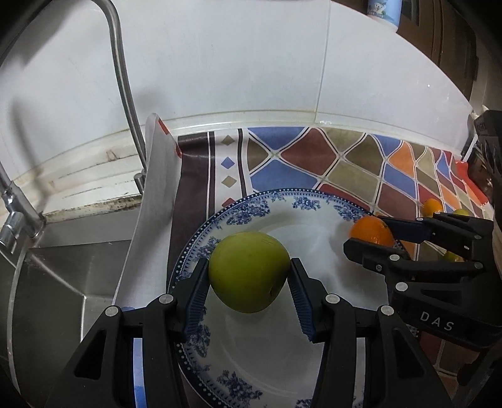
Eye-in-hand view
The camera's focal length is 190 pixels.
> Estimate the distance between the camera and the plate. Round it.
Roughly 4 inches
> Give the 3D distance separating the green apple at (250,264) and the plate at (257,360). Round it.
Roughly 3 inches
> the depth at the green apple at (250,264)? Round it.
Roughly 4 inches
> Is the green apple at (250,264)'s width under 3 inches?
Yes
